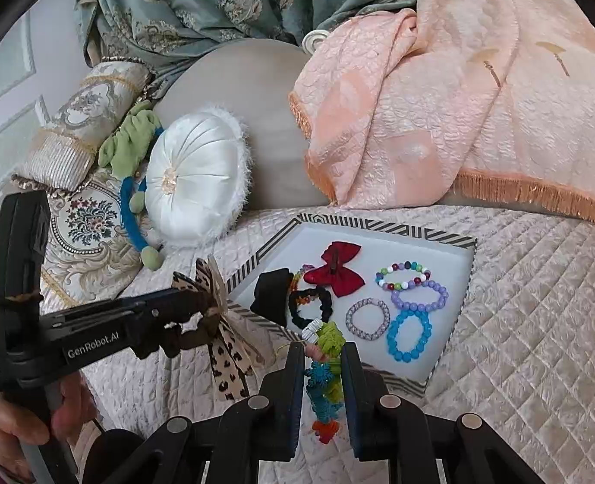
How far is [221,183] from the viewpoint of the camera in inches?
23.01

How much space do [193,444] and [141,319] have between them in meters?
0.103

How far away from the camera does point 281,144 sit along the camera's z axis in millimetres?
619

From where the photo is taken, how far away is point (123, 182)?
73.5 cm

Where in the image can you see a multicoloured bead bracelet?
(325,374)

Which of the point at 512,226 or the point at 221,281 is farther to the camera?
the point at 512,226

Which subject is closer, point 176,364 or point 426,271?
point 426,271

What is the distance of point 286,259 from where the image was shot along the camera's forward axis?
1.536 ft

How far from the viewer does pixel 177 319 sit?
7.15 inches

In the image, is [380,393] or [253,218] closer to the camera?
[380,393]

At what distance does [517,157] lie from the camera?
32.2cm

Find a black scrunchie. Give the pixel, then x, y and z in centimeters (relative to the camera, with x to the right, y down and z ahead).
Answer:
[310,307], at (1.8, 8.9, 35.5)

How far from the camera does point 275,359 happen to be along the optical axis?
0.998ft

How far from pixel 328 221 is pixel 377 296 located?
194 millimetres

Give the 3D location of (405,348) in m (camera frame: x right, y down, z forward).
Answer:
(0.117, 0.113, 0.255)

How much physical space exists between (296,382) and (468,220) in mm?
443

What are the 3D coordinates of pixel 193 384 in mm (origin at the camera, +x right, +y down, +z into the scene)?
(-146, 188, 305)

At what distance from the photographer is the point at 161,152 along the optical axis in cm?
64.9

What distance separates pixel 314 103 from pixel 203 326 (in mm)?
504
